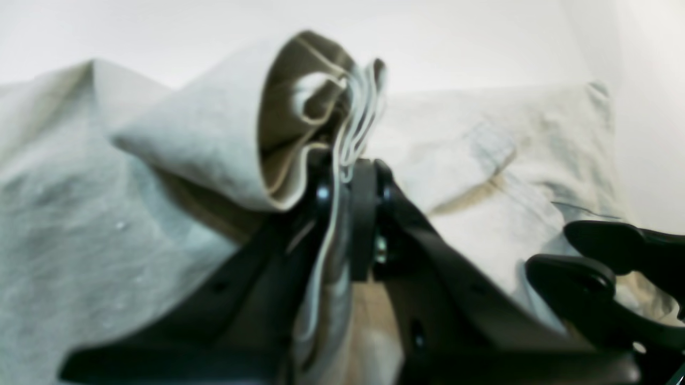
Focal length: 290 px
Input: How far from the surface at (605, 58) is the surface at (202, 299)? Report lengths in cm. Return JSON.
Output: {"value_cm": 36.3}
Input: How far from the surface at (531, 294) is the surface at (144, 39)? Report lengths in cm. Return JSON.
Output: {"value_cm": 24.8}
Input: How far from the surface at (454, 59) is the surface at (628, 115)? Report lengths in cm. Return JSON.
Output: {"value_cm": 17.8}
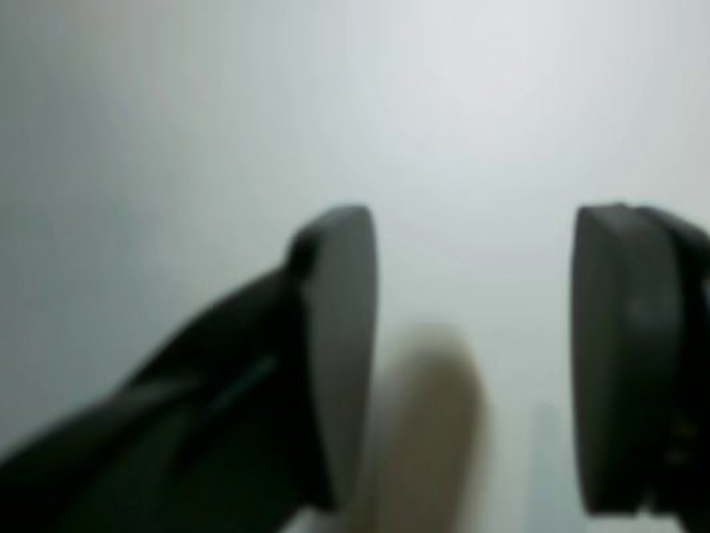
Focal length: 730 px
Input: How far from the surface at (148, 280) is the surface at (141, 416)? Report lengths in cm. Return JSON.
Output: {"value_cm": 8.1}
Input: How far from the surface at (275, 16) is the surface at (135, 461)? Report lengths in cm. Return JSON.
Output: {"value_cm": 11.3}
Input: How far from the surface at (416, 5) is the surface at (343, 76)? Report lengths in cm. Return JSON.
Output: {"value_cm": 2.3}
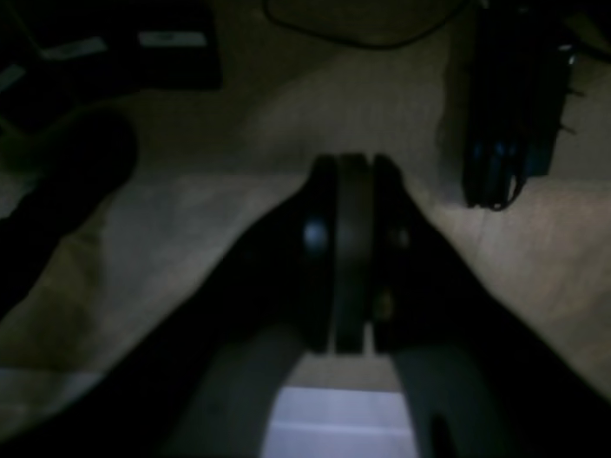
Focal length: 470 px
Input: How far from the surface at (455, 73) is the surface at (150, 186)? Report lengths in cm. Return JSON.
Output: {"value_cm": 49.8}
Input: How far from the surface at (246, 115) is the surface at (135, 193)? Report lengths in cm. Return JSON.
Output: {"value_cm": 23.9}
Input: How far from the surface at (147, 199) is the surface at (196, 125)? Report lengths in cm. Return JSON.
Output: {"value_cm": 16.6}
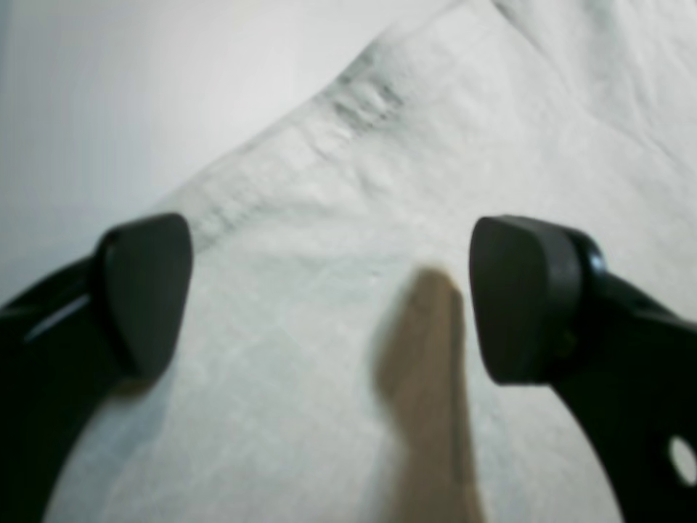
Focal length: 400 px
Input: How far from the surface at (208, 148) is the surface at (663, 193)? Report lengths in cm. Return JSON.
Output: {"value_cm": 17.6}
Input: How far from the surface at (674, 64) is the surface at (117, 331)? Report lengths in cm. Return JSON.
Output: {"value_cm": 23.9}
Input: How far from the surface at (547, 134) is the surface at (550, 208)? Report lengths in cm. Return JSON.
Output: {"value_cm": 3.1}
